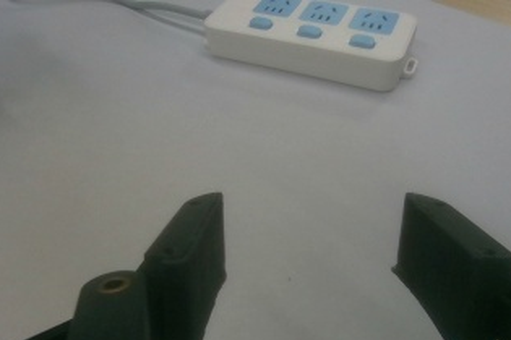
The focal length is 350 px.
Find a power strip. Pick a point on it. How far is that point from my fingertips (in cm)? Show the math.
Where the fingertips would meet: pixel (309, 214), depth ≈ 11.2 cm
Power strip: pixel (338, 42), depth ≈ 26.5 cm
Ahead = object depth − fingertip depth = 26.5 − 11.2 = 15.3 cm
Right of the fingertips ≈ 3.4 cm
Down from the fingertips ≈ -12.1 cm
Total distance = √(ahead² + right² + down²) = √(15.3² + 3.4² + (-12.1)²) = 19.8 cm
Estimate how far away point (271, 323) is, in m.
0.174
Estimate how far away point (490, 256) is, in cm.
6.8
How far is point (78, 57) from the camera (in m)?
0.322
